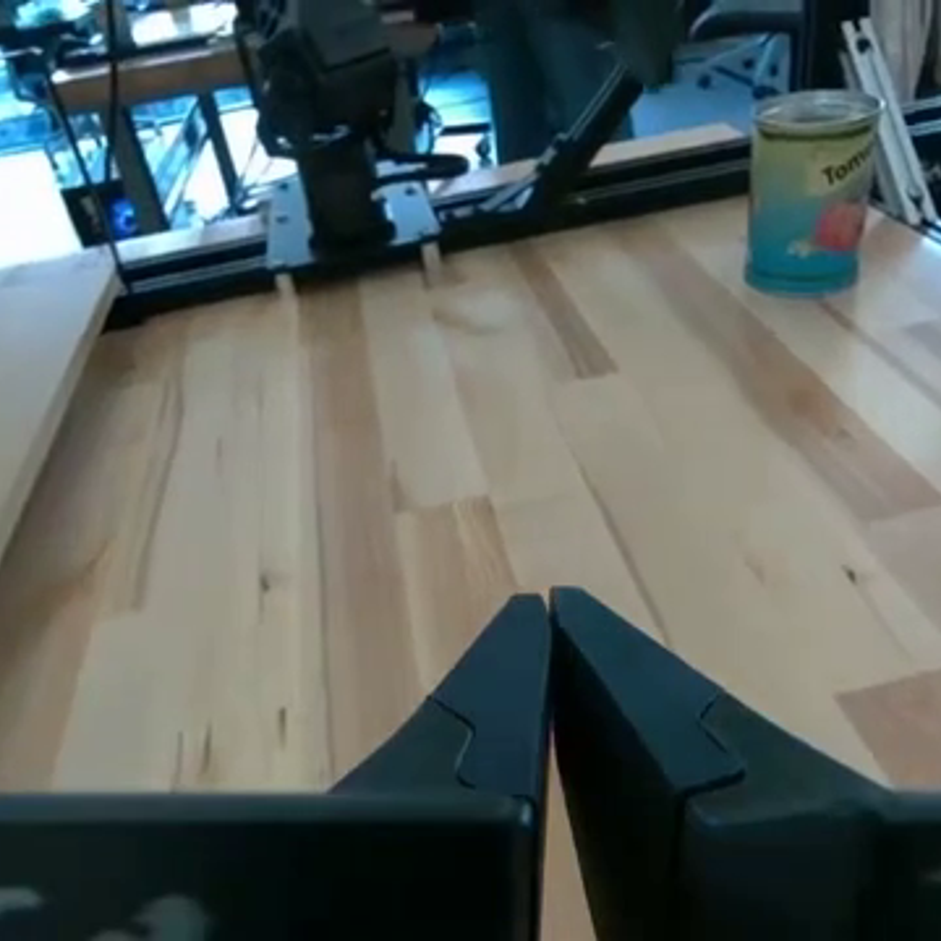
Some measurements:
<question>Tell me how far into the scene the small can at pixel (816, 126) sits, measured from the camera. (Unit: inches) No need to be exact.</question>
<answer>18 in.</answer>
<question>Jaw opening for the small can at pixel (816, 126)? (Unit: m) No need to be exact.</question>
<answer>0.06 m.</answer>
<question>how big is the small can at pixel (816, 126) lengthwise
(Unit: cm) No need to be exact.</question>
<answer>11 cm.</answer>
